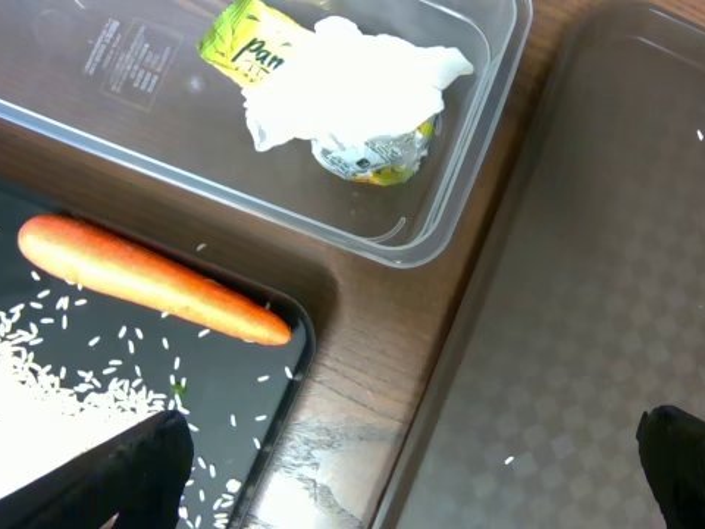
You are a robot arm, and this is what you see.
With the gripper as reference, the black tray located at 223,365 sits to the left.
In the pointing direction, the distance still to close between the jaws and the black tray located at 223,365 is 136 millimeters.
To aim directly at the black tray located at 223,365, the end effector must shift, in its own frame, down.
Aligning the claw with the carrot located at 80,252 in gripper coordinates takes 163 millimeters to the left and 23 millimeters down.
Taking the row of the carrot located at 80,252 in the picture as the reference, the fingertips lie below it.
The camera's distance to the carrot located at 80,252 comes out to 229 millimeters.
